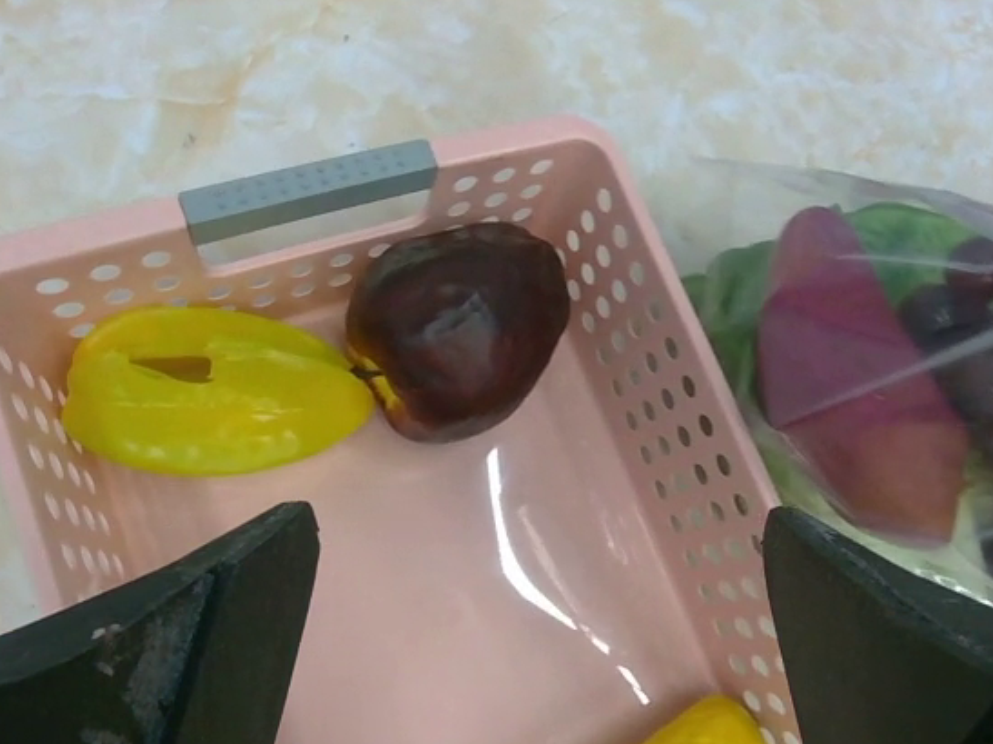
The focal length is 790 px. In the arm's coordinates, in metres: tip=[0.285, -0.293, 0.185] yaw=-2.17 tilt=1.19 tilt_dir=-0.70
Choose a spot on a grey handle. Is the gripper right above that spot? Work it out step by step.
Grey handle: at (262, 200)
Spot straight below the gripper: (424, 602)
Error right in the picture ≈ -0.065 m
Error up in the picture ≈ 0.109 m
Picture right, in the arm's axes = (cos(yaw), sin(yaw)) = (cos(-2.17), sin(-2.17)) = (-0.564, -0.826)
Picture up, in the arm's axes = (-sin(yaw), cos(yaw)) = (0.826, -0.564)
Move = error right · picture right + error up · picture up = -0.065 · (-0.564, -0.826) + 0.109 · (0.826, -0.564) = (0.127, -0.008) m
New position = tip + move = (0.285, -0.293) + (0.127, -0.008) = (0.412, -0.301) m
Length of the move = √(0.127² + (-0.008)²) = 0.127 m
Lined up (within 0.02 m)? 0.127 ≥ 0.02, so no
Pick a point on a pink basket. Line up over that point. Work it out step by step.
Pink basket: at (540, 599)
Spot straight below the gripper: (424, 602)
Error right in the picture ≈ 0.046 m
Error up in the picture ≈ 0.002 m
Picture right, in the arm's axes = (cos(yaw), sin(yaw)) = (cos(-2.17), sin(-2.17)) = (-0.564, -0.826)
Picture up, in the arm's axes = (-sin(yaw), cos(yaw)) = (0.826, -0.564)
Move = error right · picture right + error up · picture up = 0.046 · (-0.564, -0.826) + 0.002 · (0.826, -0.564) = (-0.024, -0.039) m
New position = tip + move = (0.285, -0.293) + (-0.024, -0.039) = (0.261, -0.332) m
Length of the move = √((-0.024)² + (-0.039)²) = 0.046 m
Already lined up (within 0.02 m)? 0.046 ≥ 0.02, so no
